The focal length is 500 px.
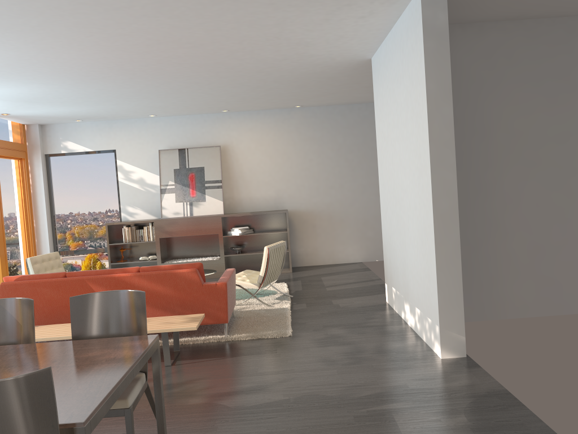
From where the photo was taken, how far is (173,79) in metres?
6.83

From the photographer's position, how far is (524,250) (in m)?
5.34

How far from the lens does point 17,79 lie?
626cm

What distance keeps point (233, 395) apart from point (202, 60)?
3885 mm

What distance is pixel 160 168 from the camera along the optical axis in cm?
970

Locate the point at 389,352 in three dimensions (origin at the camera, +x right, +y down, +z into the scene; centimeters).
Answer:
(92, 128, 457)

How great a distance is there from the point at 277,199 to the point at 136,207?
2.81 meters

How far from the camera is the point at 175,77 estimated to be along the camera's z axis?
668 centimetres

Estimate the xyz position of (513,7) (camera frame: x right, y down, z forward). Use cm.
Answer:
(218, -198, 484)

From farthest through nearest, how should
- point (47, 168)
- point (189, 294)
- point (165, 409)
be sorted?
1. point (47, 168)
2. point (189, 294)
3. point (165, 409)

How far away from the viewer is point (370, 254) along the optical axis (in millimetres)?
10044

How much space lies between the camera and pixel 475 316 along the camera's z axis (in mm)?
5365

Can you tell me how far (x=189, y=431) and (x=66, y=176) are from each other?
7.94m

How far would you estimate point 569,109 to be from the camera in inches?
208

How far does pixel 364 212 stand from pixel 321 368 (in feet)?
19.7

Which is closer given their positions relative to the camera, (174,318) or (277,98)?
(174,318)

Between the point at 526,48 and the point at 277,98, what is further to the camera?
the point at 277,98

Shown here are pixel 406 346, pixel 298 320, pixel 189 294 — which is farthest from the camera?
pixel 298 320

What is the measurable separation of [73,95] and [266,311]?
4264 millimetres

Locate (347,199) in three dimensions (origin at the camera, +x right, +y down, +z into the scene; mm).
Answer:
(1165, -268, 9984)

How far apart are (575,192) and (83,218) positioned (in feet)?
28.1

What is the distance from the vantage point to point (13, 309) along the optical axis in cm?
324

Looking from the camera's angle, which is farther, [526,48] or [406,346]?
[526,48]
